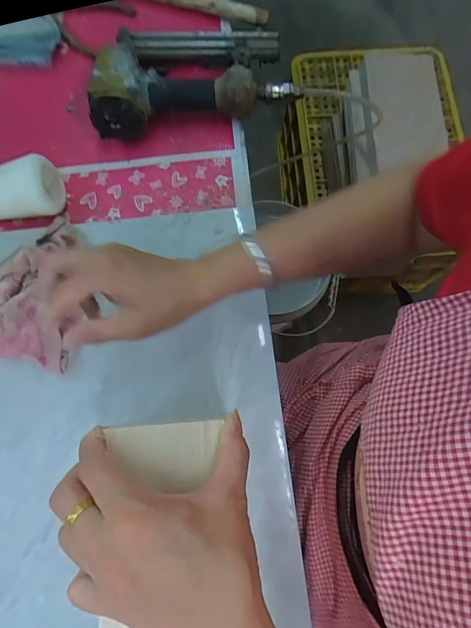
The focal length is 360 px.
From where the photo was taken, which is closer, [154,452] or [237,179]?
[154,452]

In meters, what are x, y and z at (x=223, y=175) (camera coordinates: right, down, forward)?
(-0.015, -0.172, 0.449)

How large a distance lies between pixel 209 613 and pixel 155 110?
48.2 centimetres

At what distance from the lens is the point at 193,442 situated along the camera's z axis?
0.836ft

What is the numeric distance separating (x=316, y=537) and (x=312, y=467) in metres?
0.07

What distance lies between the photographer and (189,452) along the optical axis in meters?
0.25

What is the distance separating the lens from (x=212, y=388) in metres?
0.38

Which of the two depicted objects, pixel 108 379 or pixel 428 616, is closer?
pixel 428 616

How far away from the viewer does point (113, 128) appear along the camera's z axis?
43.3 cm

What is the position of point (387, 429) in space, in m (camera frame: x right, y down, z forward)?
(0.090, 0.069, 0.214)

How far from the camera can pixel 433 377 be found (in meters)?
0.20

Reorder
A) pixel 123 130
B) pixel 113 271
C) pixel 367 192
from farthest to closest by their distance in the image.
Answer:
pixel 123 130, pixel 367 192, pixel 113 271

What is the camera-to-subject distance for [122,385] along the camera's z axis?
14.92 inches

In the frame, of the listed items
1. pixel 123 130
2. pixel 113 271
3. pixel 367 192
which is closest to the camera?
pixel 113 271

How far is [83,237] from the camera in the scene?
0.42 m

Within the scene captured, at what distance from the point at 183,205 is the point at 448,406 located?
0.36 meters

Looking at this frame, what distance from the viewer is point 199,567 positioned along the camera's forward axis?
188mm

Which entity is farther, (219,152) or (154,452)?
(219,152)

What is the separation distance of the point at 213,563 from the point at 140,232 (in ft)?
1.13

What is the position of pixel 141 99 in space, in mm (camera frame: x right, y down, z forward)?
(-110, -249, 422)

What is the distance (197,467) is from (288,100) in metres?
0.46

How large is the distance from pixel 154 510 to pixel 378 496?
0.413ft

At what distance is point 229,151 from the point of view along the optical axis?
45.9 centimetres
